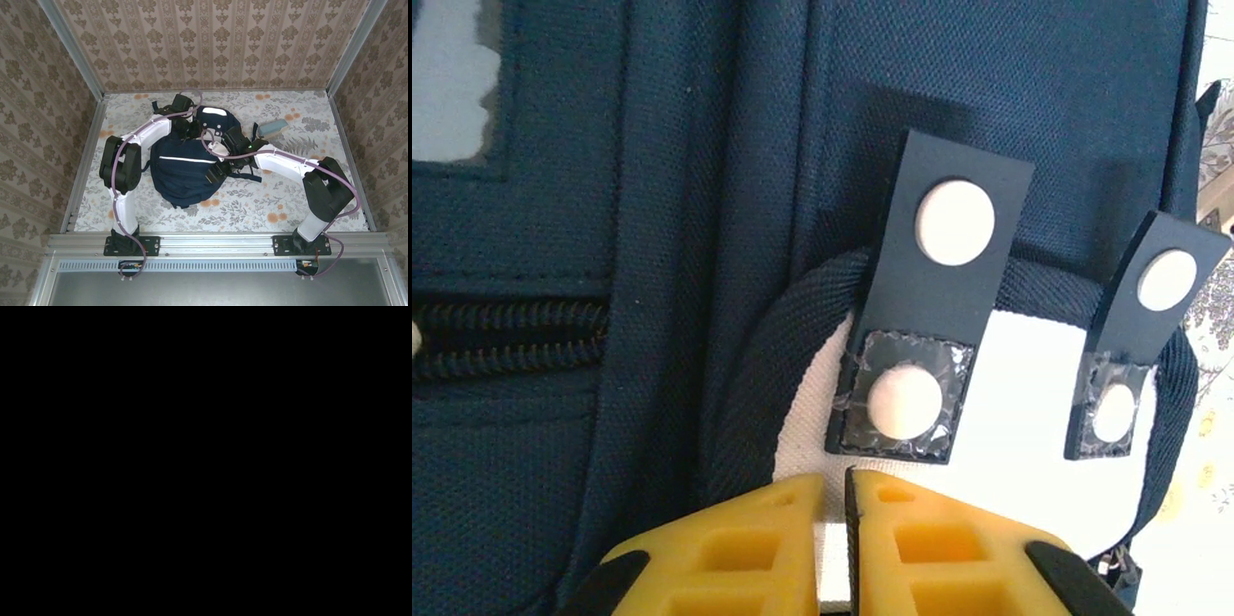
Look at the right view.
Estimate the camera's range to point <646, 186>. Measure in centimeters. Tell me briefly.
The camera is 7.9 centimeters from point <646, 186>.

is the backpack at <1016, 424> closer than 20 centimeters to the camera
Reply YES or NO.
YES

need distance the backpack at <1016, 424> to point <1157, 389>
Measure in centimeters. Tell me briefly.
About 4.3 centimeters.

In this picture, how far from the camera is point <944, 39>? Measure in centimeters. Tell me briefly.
Maybe 9.4 centimeters.

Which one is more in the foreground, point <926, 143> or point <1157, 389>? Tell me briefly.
Point <926, 143> is the nearer one.

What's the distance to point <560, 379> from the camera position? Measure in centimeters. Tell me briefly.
The camera is 8.0 centimeters from point <560, 379>.

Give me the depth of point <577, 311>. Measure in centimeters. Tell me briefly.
Point <577, 311> sits about 8.0 centimeters away.

